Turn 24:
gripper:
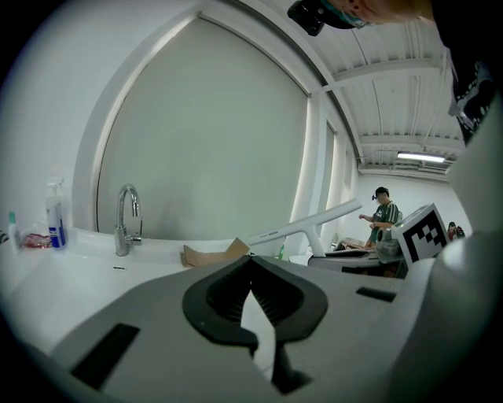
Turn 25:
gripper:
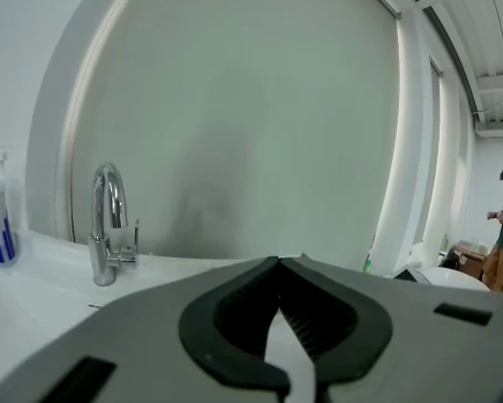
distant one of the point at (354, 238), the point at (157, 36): the point at (354, 238)
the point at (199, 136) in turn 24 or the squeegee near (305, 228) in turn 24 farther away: the point at (199, 136) in turn 24
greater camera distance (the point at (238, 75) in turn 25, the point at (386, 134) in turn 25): the point at (386, 134) in turn 25
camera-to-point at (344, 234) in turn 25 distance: 0.893 m
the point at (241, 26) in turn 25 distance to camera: 0.466 m
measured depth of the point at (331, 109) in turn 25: 0.670 m
